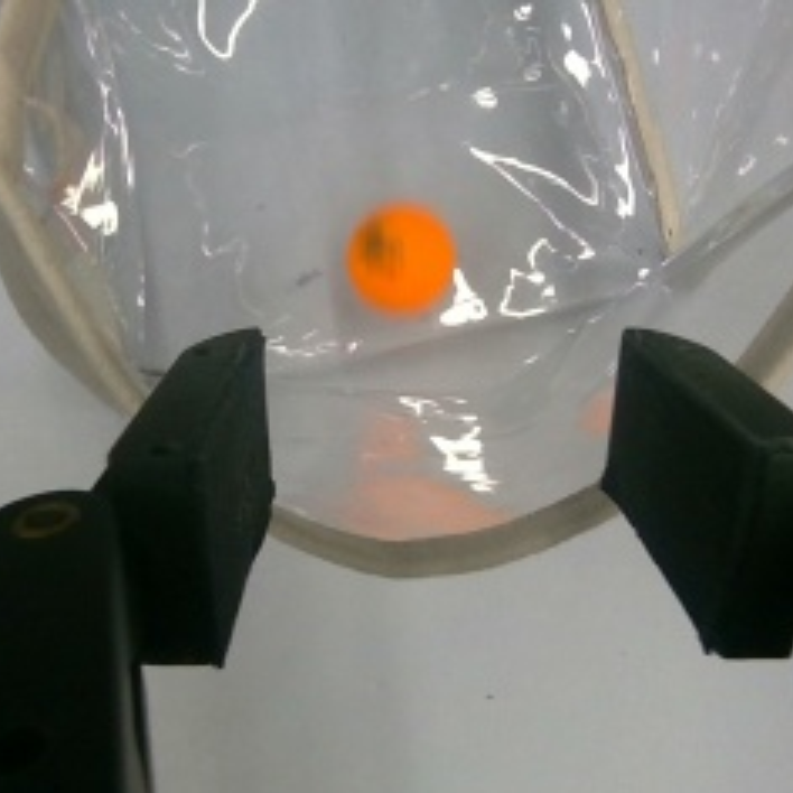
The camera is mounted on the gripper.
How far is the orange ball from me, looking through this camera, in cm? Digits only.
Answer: 31.1
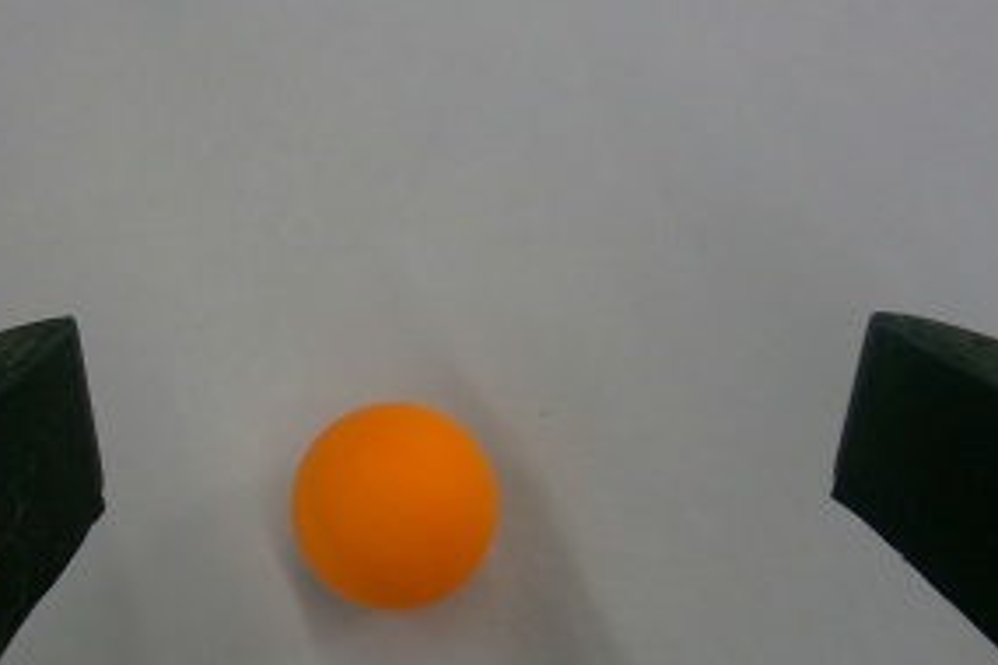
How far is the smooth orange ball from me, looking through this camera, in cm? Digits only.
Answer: 14.1
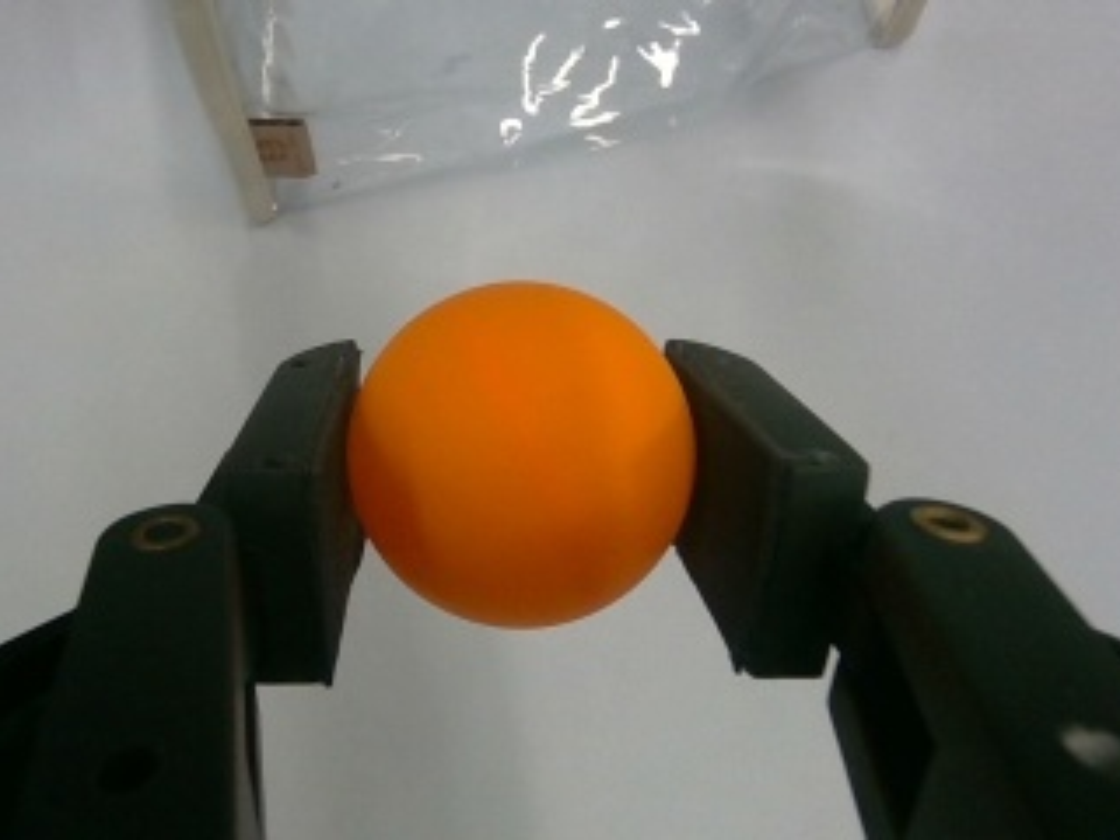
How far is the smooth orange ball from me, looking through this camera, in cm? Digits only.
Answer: 8.6
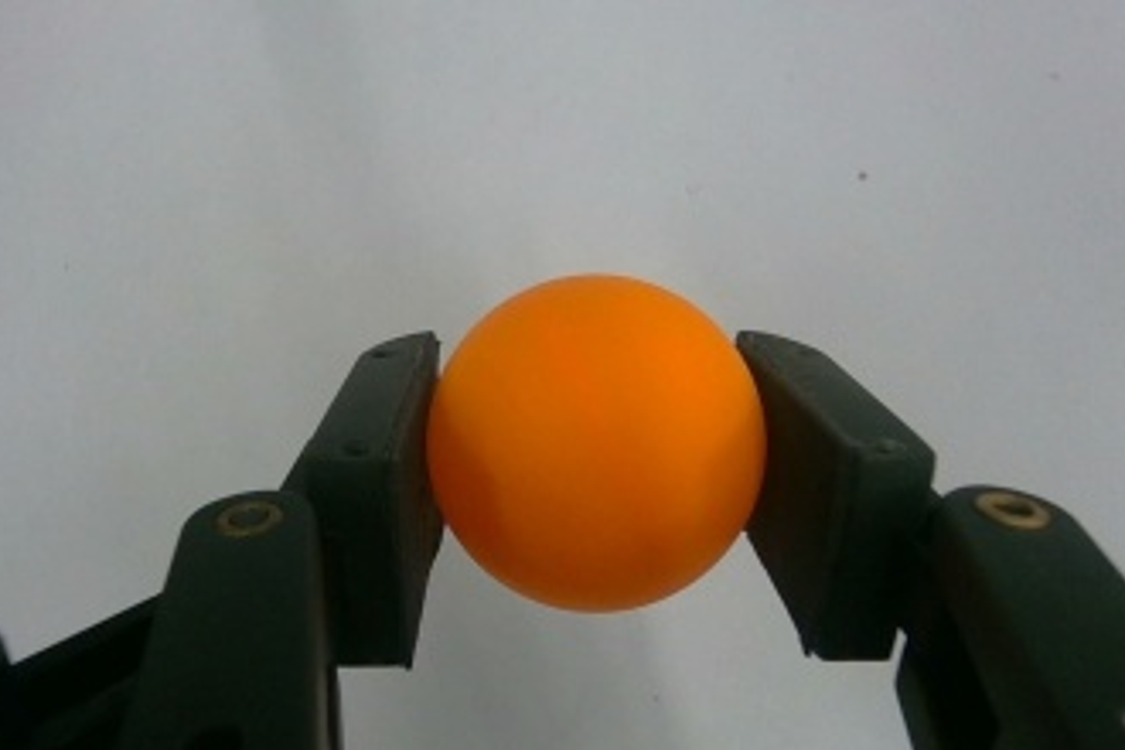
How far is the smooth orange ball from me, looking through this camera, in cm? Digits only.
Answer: 8.6
